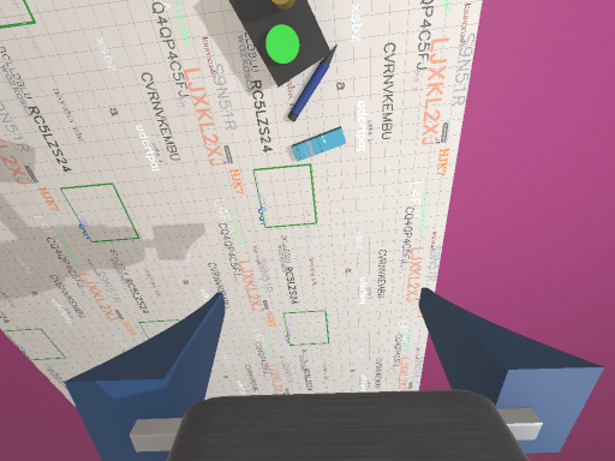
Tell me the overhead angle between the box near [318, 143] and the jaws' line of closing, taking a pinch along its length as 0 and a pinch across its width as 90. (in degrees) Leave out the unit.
21
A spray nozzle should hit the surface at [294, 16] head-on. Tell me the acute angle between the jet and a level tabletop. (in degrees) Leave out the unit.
90
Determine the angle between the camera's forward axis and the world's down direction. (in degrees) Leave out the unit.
32
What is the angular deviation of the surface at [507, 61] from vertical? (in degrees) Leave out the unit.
90
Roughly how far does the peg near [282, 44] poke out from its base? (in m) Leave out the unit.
0.012
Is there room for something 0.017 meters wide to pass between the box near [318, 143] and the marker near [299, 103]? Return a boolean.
true
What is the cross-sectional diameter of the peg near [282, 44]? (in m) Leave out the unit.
0.030
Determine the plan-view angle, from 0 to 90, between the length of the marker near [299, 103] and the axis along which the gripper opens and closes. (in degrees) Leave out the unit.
55
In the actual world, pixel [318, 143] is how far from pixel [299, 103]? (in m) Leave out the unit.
0.050
